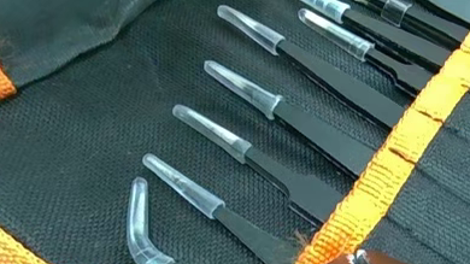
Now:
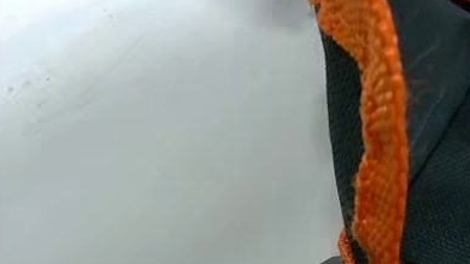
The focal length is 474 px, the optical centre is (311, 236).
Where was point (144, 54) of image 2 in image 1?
out of view
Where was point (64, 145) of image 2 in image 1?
out of view
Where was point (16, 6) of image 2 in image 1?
out of view
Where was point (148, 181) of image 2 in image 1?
out of view
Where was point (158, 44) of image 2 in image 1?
out of view
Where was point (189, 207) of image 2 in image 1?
out of view
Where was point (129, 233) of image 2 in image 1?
out of view
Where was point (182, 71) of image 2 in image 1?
out of view
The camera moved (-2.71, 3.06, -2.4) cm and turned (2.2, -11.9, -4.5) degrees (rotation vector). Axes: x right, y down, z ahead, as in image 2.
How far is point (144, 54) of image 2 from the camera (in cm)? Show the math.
Same point in image 1: out of view, so can't triangulate
Depth ~ 13.1 cm
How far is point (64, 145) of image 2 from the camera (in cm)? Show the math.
Same point in image 1: out of view, so can't triangulate
Depth ~ 11.6 cm
